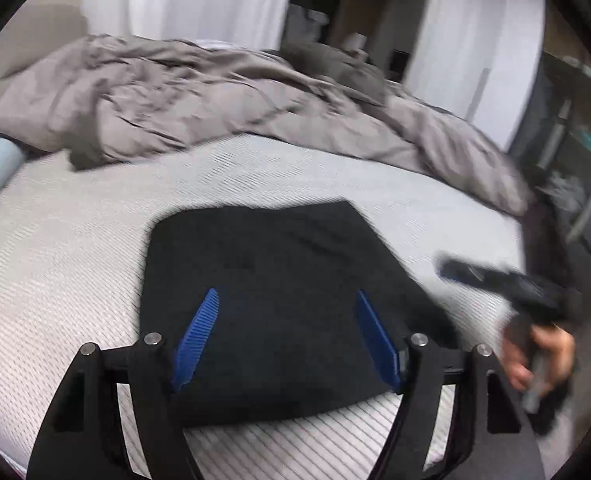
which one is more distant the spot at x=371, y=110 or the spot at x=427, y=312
The spot at x=371, y=110

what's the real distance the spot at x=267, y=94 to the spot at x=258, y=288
23.6 inches

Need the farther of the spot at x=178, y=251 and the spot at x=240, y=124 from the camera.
The spot at x=240, y=124

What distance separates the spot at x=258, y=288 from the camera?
10.8 inches

